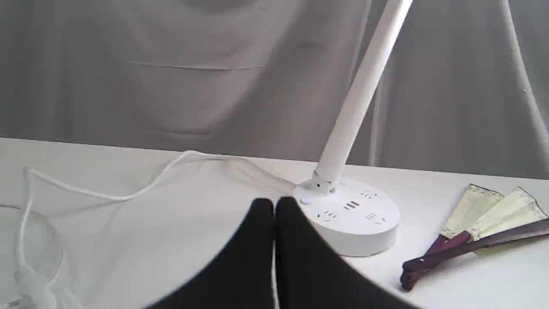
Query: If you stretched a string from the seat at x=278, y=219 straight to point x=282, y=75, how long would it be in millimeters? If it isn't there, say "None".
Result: None
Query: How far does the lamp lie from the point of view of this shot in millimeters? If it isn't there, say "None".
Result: 476 millimeters
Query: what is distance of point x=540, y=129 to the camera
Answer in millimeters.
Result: 1459 millimeters
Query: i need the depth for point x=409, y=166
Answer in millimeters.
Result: 1522 millimeters
